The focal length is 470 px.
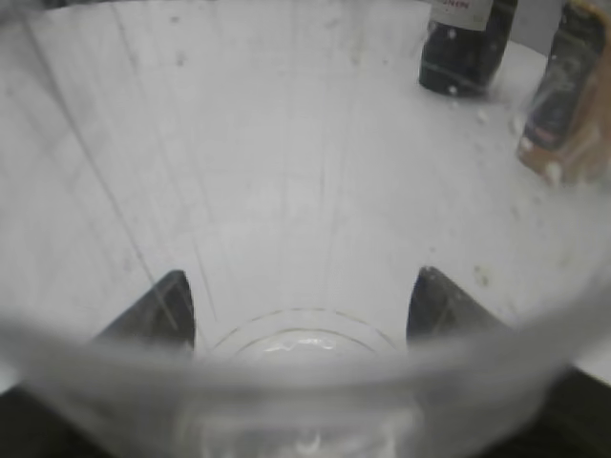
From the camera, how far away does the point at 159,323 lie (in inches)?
3.72

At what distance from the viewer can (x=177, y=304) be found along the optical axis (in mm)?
104

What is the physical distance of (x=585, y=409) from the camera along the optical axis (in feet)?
0.212

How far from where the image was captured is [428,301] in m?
0.107

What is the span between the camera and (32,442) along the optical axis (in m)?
0.056

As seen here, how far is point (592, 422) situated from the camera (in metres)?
0.061

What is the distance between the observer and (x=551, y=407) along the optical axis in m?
0.066

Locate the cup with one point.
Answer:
(287, 239)

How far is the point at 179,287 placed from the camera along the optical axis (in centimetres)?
10.7
